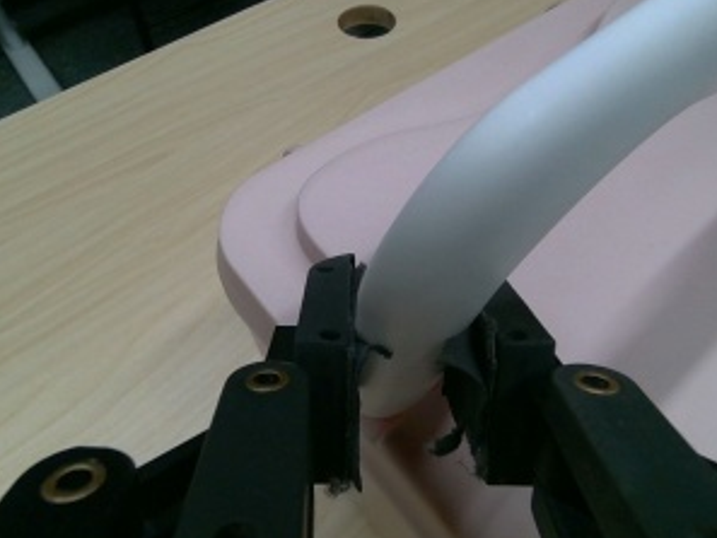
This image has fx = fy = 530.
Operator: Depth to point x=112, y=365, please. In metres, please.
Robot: ~0.28 metres.
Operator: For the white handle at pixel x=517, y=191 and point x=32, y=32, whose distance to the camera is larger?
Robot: Point x=32, y=32.
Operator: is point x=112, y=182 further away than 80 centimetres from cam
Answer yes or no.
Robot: No.
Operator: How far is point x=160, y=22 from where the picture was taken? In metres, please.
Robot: ~1.52 metres.
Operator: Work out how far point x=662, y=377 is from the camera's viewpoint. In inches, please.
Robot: ~4 inches.
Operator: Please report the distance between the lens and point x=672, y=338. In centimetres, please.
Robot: ~11 centimetres.
